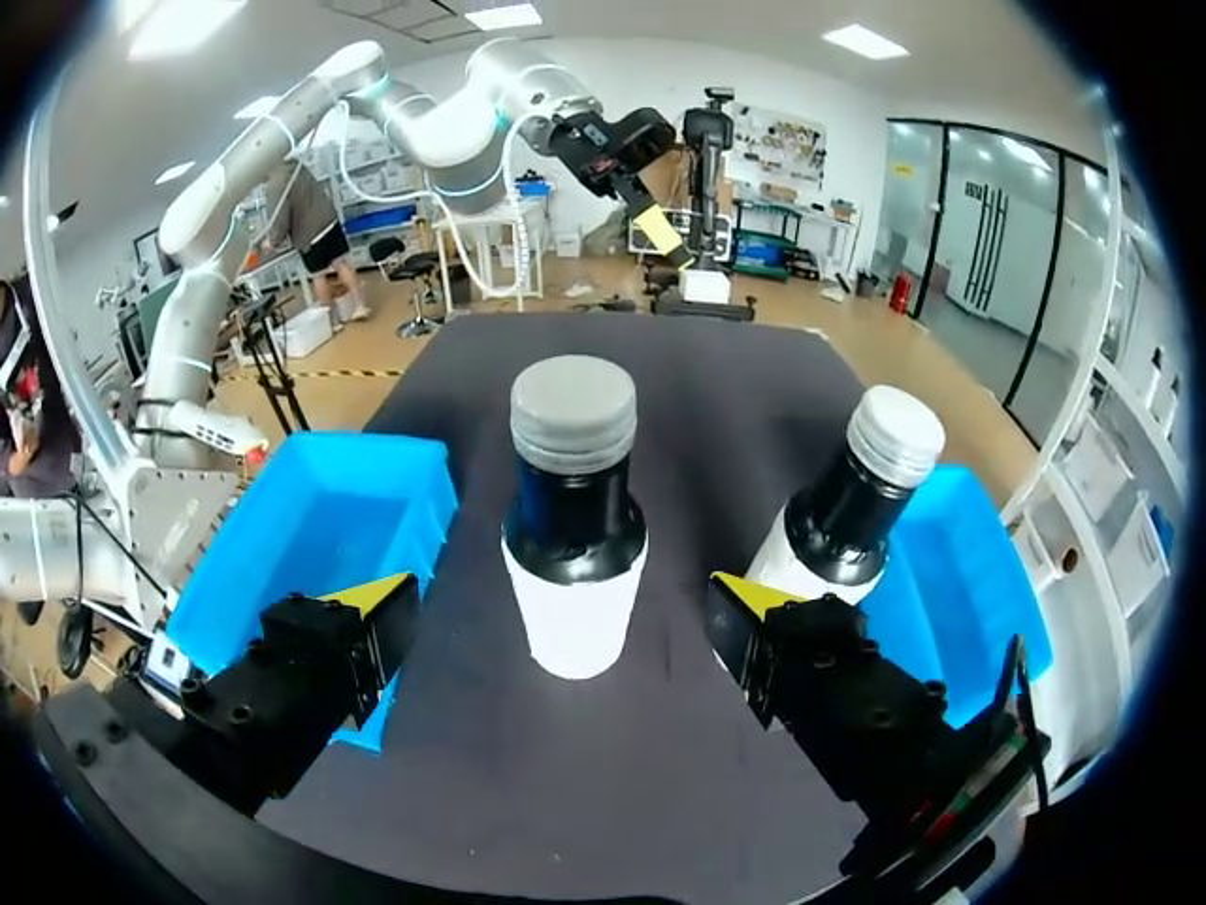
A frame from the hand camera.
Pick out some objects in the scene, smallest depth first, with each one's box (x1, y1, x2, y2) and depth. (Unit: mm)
black bottle: [503, 356, 648, 679]; 139 mm
black bottle: [748, 387, 946, 603]; 139 mm
blue plastic bin: [168, 432, 458, 750]; 312 mm
black office chair: [369, 238, 443, 337]; 2152 mm
white storage bin: [273, 307, 332, 358]; 2168 mm
blue plastic bin: [516, 179, 552, 198]; 2567 mm
red fire extinguisher: [889, 273, 912, 313]; 2836 mm
white storage bin: [345, 140, 371, 170]; 2926 mm
pegboard: [727, 102, 827, 200]; 2927 mm
white storage bin: [381, 160, 411, 194]; 3167 mm
white storage bin: [354, 172, 386, 196]; 3183 mm
blue plastic bin: [345, 204, 416, 236]; 3368 mm
white workbench: [735, 190, 859, 279]; 3497 mm
white storage bin: [554, 232, 582, 258]; 3602 mm

